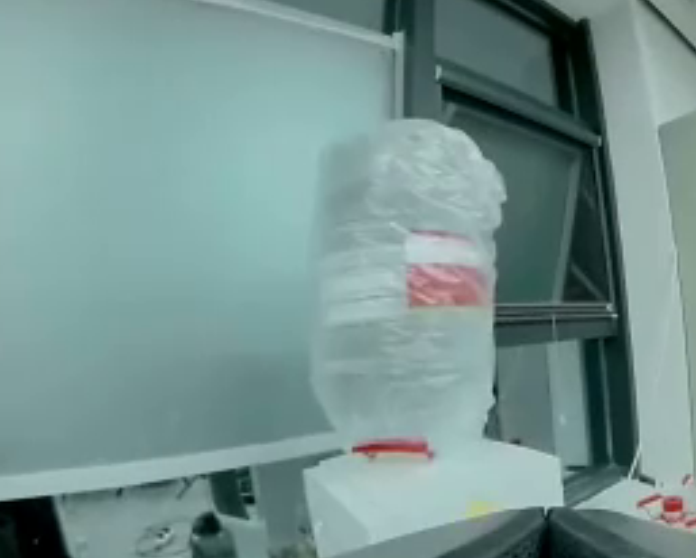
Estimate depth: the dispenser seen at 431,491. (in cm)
~47.5 cm
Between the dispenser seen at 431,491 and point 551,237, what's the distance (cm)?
~150.1 cm
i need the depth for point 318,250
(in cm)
~62.8 cm
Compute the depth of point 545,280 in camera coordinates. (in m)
~1.630 m
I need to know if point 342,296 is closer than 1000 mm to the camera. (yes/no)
Yes
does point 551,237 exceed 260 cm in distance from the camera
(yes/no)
No
